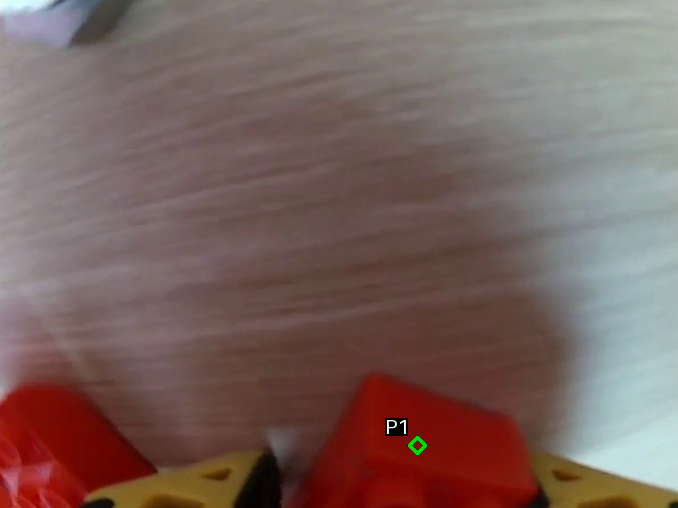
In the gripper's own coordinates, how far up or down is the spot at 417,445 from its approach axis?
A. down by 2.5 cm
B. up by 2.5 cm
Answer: B
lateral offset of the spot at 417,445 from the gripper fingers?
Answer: Right by 0.2 cm.
